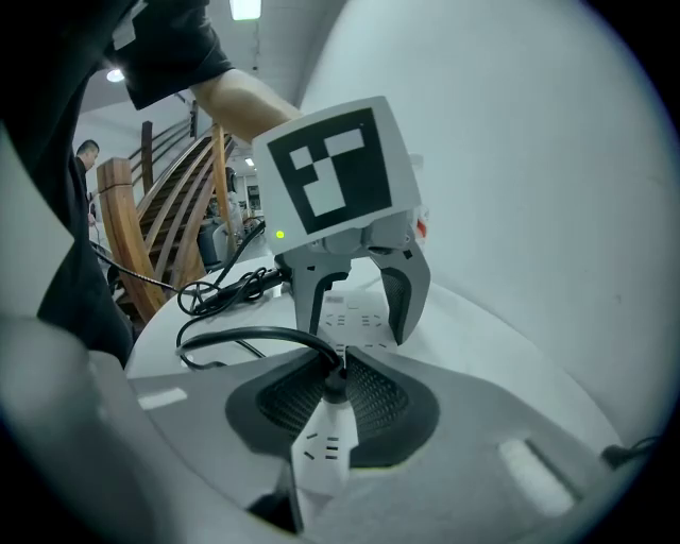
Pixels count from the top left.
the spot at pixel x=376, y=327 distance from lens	17 cm.
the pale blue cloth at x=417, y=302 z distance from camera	No pale blue cloth in this image.
